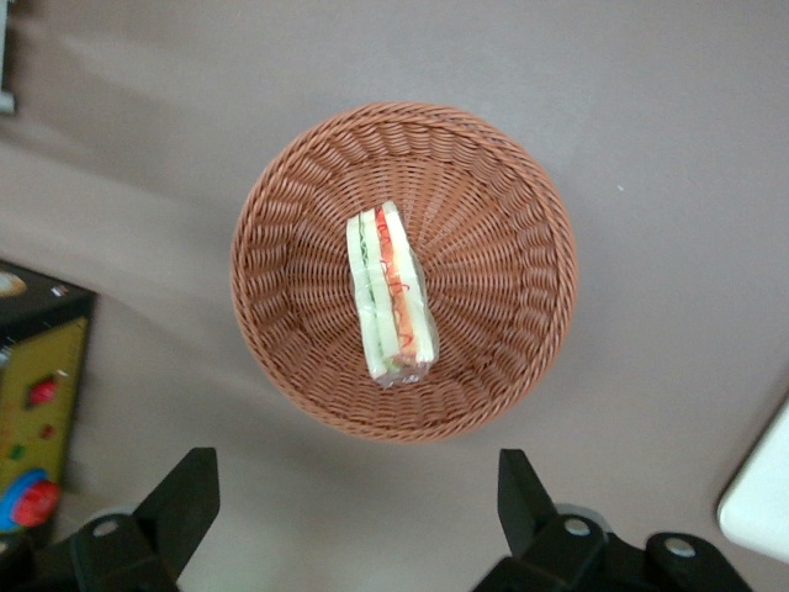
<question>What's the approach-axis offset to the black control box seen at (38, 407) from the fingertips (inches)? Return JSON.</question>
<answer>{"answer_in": 10.5}</answer>
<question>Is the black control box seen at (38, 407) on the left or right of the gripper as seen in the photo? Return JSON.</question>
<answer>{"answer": "left"}</answer>
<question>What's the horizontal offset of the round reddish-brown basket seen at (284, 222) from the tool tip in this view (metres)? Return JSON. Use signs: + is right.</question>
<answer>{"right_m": -0.089}</answer>
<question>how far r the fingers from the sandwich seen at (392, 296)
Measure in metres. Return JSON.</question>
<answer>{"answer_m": 0.211}</answer>
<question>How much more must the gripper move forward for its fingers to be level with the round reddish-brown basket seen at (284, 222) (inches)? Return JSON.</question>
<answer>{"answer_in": 11.3}</answer>
